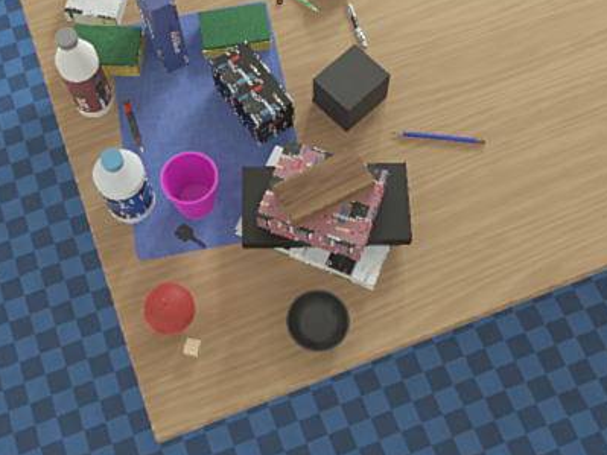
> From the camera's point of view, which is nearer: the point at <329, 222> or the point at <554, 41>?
the point at <329, 222>
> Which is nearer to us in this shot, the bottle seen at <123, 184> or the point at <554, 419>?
the bottle seen at <123, 184>
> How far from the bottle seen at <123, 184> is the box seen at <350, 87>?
0.36 meters
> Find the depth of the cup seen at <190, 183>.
1.28 meters
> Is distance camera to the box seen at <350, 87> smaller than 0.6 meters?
no
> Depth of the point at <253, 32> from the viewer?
1.35 meters
